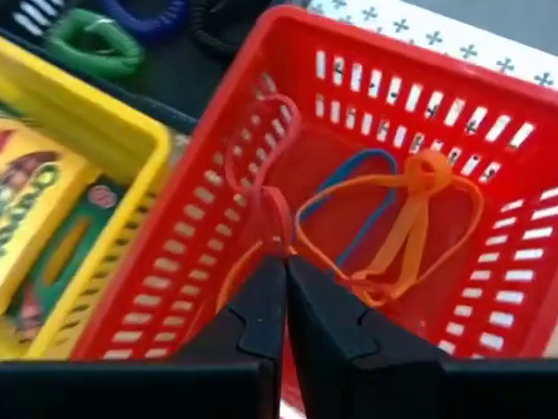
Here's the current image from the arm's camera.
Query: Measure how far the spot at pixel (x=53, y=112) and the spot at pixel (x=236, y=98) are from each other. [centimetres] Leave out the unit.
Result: 9.1
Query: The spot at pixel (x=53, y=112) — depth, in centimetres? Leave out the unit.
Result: 17.1
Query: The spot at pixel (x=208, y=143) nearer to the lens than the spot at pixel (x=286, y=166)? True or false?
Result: true
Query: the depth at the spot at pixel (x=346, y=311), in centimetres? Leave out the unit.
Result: 7.5
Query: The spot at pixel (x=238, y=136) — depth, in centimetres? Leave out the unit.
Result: 14.7
